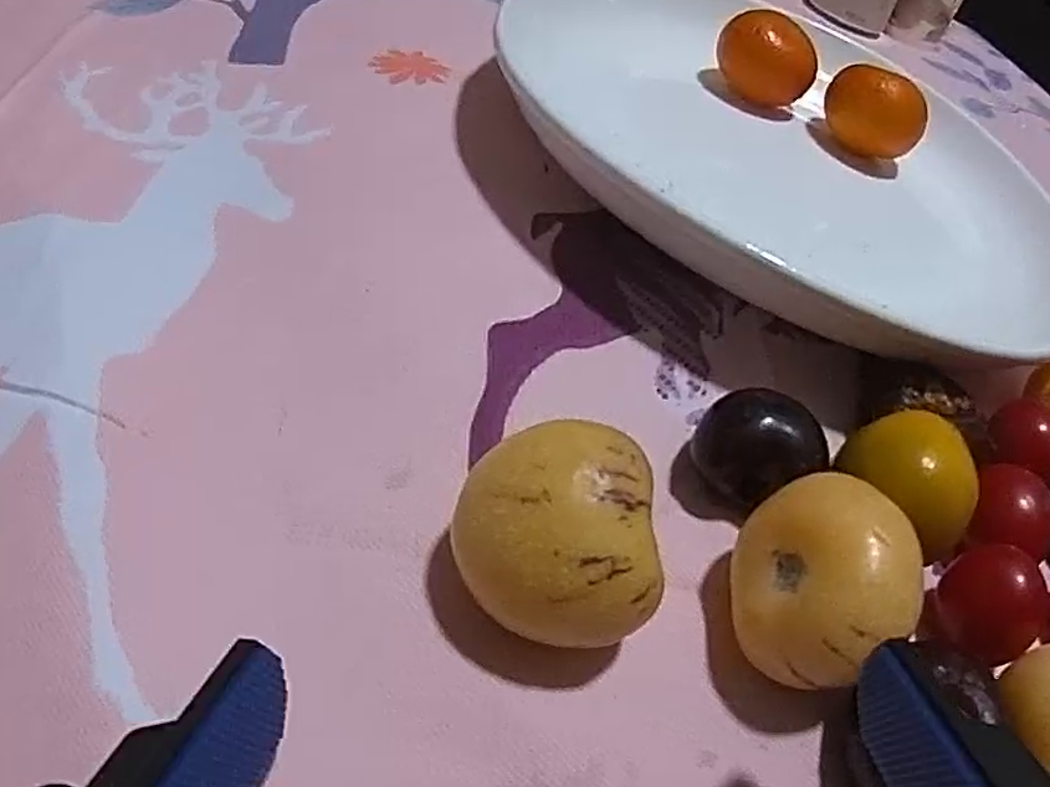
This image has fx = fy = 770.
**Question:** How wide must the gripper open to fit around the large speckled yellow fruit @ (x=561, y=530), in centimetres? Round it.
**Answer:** roughly 4 centimetres

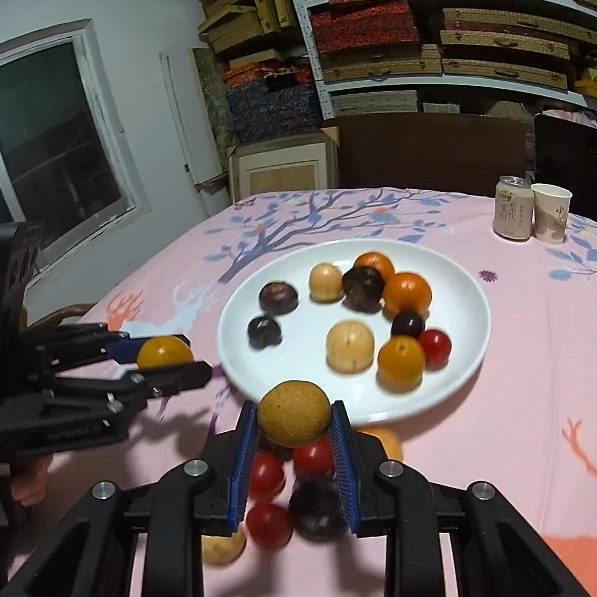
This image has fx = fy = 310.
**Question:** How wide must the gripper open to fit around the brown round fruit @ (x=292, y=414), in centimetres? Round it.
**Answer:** roughly 3 centimetres

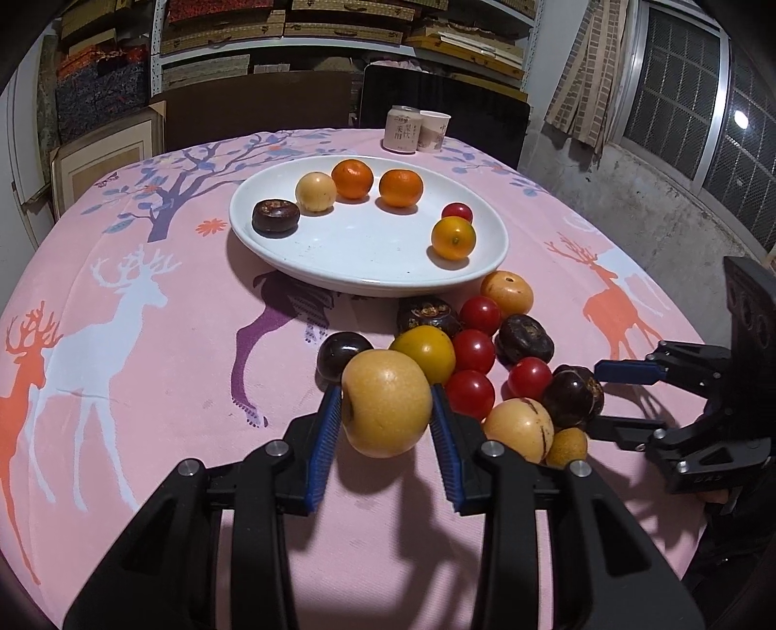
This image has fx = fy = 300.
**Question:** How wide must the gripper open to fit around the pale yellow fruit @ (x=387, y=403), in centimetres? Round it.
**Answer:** roughly 3 centimetres

